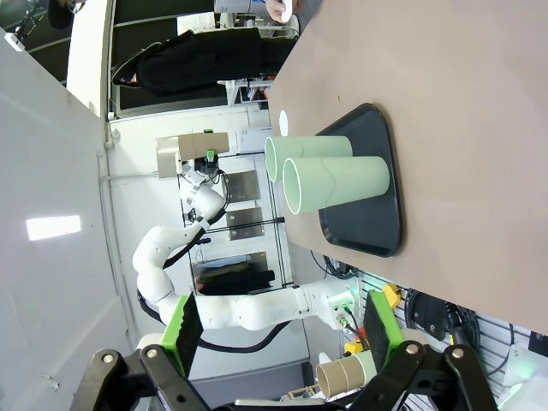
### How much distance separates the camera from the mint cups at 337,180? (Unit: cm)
44.8 cm

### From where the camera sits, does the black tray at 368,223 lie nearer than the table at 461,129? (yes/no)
no

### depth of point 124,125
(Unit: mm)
3991 mm

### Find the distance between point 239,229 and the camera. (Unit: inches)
161.5 in

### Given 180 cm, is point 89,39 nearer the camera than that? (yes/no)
no

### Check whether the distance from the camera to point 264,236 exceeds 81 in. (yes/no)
yes

